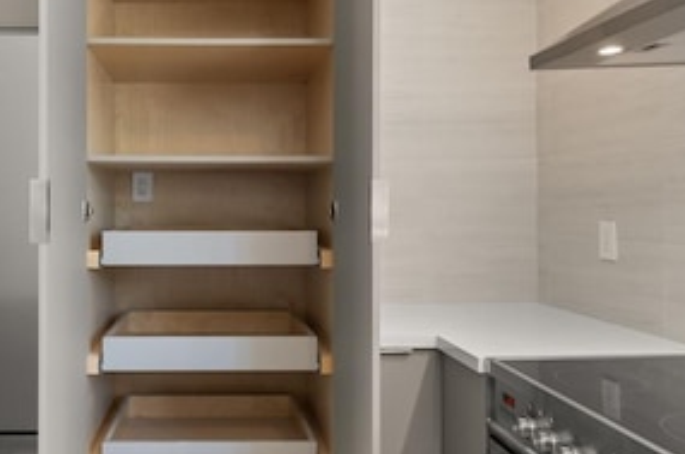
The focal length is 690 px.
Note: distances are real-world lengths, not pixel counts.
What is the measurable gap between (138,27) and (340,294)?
1.22m

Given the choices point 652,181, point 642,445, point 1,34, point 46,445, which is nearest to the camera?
point 642,445

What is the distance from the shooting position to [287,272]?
2459 millimetres

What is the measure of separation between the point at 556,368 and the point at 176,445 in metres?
0.98

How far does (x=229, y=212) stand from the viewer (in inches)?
94.4

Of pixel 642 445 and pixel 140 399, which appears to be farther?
pixel 140 399

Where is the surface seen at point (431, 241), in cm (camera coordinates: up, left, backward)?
(-5, -30, -262)

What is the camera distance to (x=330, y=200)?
6.68ft

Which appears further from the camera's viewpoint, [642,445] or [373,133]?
[373,133]

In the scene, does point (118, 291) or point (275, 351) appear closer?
point (275, 351)

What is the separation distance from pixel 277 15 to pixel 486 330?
126 centimetres

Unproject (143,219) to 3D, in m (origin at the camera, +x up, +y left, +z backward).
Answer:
(0.03, 0.70, -2.33)

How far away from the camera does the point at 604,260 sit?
2.32 metres

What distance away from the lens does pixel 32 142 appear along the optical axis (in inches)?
68.6

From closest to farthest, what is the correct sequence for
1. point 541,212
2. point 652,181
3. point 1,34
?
point 1,34 → point 652,181 → point 541,212

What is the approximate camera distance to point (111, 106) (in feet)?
7.44

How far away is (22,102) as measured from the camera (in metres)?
1.73

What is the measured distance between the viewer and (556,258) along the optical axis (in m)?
2.59

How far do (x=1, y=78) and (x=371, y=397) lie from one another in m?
1.25

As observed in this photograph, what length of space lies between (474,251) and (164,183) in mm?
1146

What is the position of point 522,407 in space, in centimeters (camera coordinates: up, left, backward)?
(-38, -36, -156)

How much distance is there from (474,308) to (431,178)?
49cm

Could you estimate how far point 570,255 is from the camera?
8.22 feet
